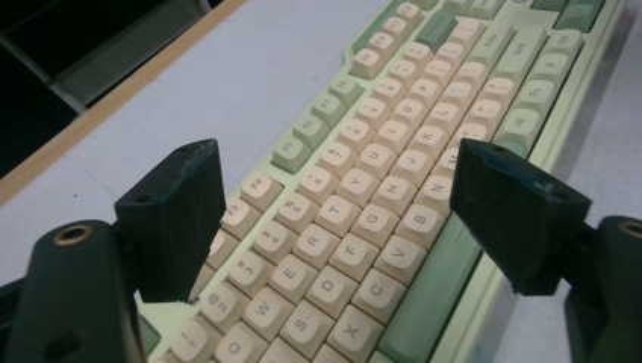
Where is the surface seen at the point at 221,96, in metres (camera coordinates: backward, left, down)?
(-0.313, 0.095, -0.082)

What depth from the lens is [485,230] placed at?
0.09 metres

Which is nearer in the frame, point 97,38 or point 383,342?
point 383,342

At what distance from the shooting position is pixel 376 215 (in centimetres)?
15.6

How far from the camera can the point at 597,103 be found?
0.19 metres

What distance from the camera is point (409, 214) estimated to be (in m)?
0.15

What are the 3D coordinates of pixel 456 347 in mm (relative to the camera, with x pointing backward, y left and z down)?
(-124, -51, 63)

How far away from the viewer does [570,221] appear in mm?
70

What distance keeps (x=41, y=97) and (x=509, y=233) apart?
170.2 centimetres

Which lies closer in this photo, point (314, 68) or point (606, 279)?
point (606, 279)

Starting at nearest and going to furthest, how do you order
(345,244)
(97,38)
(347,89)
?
(345,244) < (347,89) < (97,38)

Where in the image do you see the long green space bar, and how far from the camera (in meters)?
(435, 279), 0.134 meters

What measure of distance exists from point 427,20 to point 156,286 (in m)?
0.24

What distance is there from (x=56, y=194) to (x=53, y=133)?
4.613 feet

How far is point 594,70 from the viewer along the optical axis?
0.609 feet

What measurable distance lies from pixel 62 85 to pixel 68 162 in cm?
131.6

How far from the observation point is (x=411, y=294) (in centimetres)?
13.4

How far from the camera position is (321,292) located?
14.1 centimetres
